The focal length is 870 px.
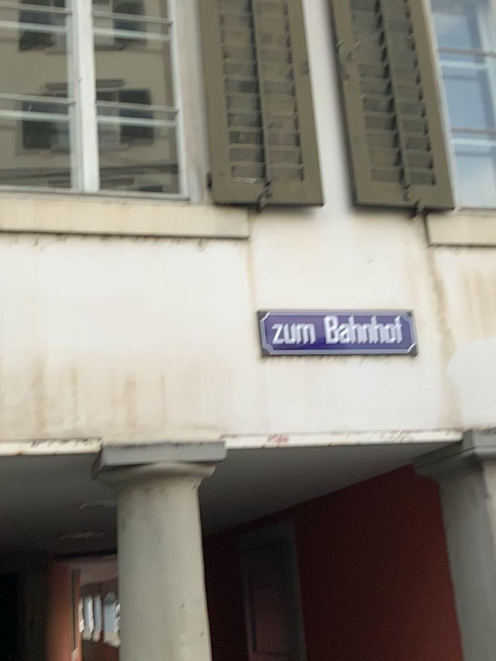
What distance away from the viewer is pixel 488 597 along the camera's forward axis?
388 cm

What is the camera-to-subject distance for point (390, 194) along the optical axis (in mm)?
4166

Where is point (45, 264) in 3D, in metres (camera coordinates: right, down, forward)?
(-0.85, -0.28, 3.66)

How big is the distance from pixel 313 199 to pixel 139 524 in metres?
1.68

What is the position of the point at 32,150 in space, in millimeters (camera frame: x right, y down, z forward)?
(-950, -797, 3870)

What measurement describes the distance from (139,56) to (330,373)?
176 centimetres

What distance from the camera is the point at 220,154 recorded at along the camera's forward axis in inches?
156

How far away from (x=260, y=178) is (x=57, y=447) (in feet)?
4.98

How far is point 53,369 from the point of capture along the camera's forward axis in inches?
139

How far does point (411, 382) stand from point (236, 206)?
3.67ft

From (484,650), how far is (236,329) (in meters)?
1.85

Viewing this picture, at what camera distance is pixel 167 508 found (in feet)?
11.4

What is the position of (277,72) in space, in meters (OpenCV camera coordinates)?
(0.14, -1.23, 4.18)

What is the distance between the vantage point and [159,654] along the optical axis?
130 inches

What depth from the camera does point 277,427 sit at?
3683mm

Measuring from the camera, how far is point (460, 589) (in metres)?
4.04

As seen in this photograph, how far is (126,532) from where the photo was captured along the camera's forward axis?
3.51 meters

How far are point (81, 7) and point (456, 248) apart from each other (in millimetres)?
2112
